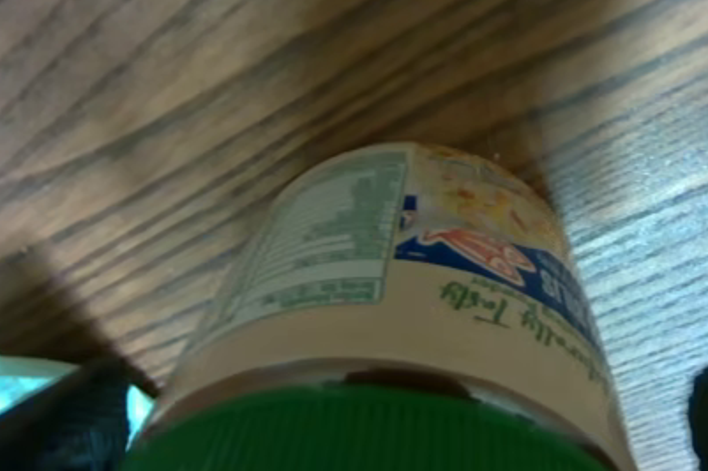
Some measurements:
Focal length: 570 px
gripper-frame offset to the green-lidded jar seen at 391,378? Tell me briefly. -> To get to the green-lidded jar seen at 391,378: 0cm to the left, 3cm up and 3cm back.
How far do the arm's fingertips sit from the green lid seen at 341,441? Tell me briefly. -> About 5cm from the green lid seen at 341,441.
